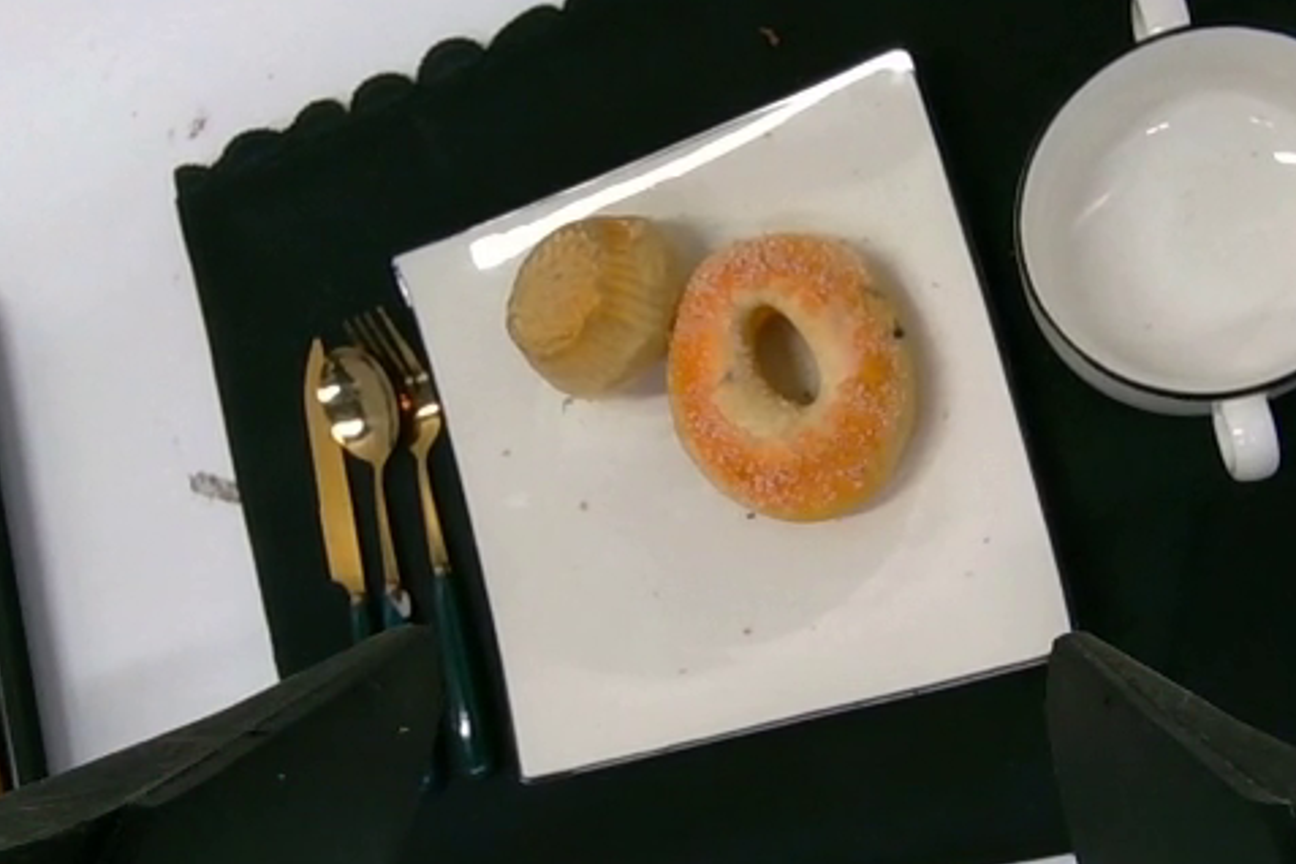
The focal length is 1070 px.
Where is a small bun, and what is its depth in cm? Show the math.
Position in the image: (593, 300)
Edges: (568, 391), (616, 216)
Apparent size = √((616 - 568)² + (391 - 216)²) = 181 px
Real size ≈ 6.3 cm
Distance = focal length × real size / apparent size = 1070 × 6.3 / 181 = 37.2 cm
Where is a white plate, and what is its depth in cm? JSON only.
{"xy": [702, 609], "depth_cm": 39.0}
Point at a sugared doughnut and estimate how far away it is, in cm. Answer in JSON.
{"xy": [792, 373], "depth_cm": 36.3}
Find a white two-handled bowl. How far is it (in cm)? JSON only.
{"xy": [1213, 199], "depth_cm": 33.7}
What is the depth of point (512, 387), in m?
0.41
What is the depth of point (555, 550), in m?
0.41
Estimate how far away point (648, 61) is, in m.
0.41
